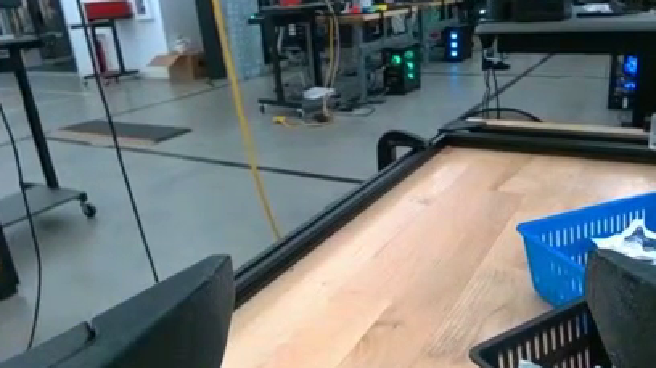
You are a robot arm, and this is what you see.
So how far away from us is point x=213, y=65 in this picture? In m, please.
It's about 4.9 meters away.
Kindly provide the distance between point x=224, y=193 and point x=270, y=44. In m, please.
~1.6 meters
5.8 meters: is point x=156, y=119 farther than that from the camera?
No.
